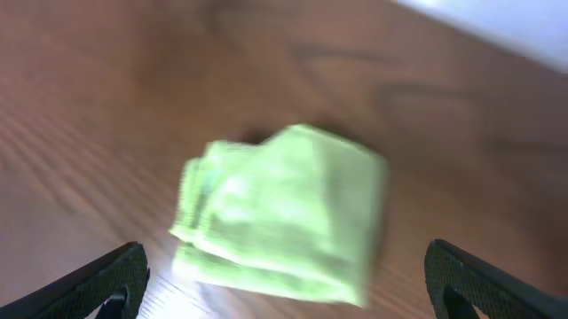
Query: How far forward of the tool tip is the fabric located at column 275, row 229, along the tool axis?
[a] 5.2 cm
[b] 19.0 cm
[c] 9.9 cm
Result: c
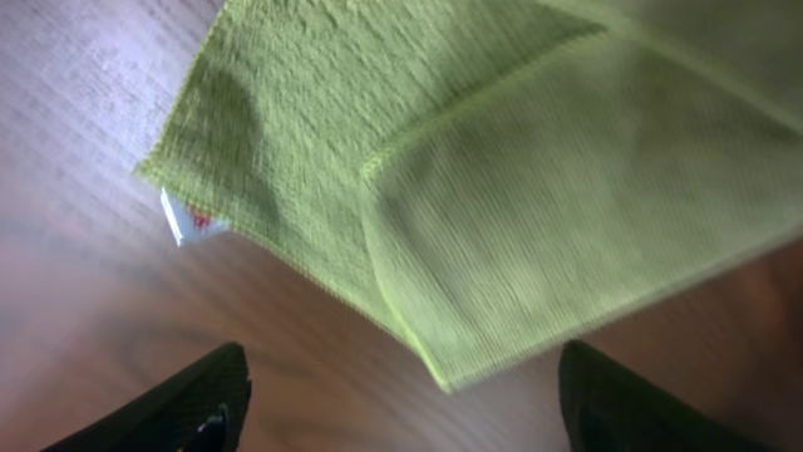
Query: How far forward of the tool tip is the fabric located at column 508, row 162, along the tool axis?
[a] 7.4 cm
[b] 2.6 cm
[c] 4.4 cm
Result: a
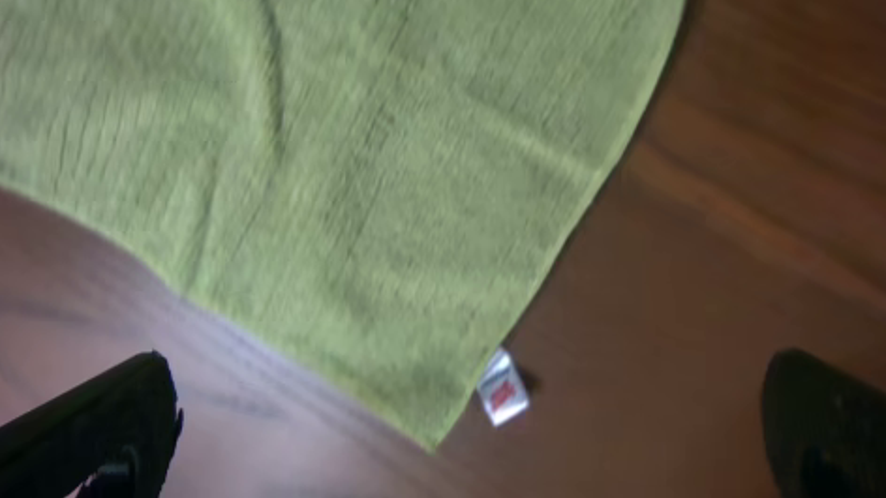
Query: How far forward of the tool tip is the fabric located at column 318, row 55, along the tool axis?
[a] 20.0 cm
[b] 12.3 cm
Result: a
